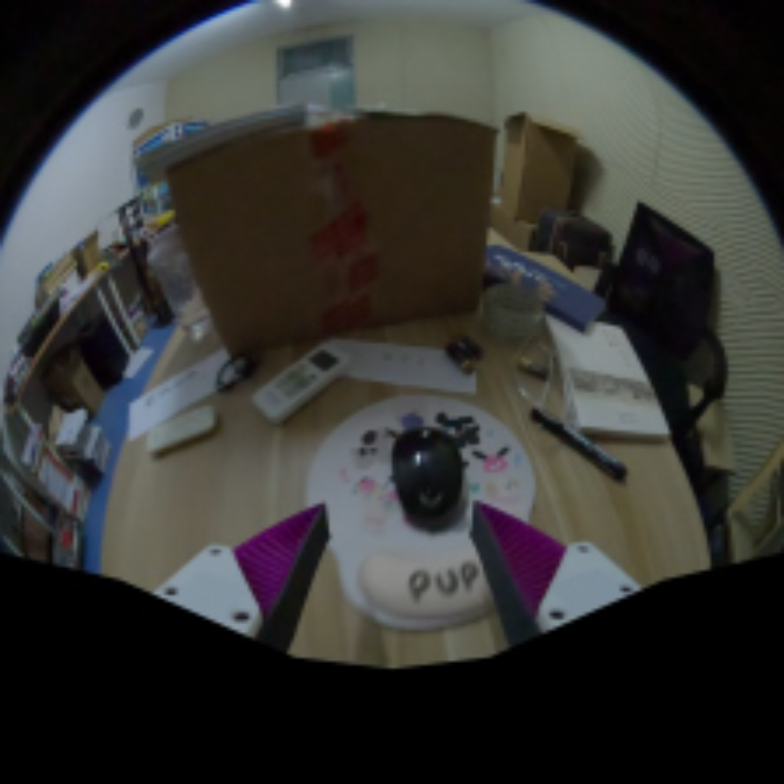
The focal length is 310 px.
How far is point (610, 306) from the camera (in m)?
1.06
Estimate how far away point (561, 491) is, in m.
0.28
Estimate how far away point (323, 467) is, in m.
0.31
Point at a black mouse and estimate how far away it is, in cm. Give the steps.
Pixel: (425, 460)
Edges: (393, 479), (460, 479)
Size in pixels = 460 − 393 = 67 px
Actual size ≈ 5.8 cm
Depth = focal length × actual size / size in pixels = 310 × 5.8 / 67 = 26.8 cm
